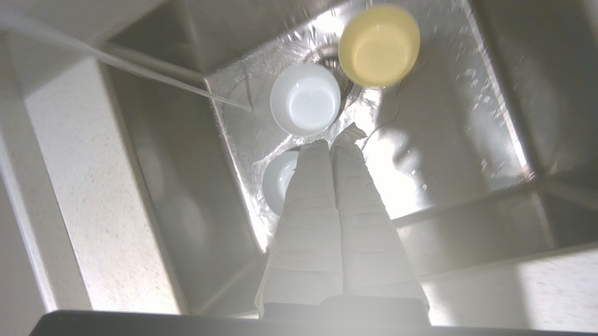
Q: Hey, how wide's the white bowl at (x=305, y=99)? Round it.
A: Approx. 0.12 meters
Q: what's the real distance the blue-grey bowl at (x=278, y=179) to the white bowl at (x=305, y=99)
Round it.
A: Approx. 0.15 meters
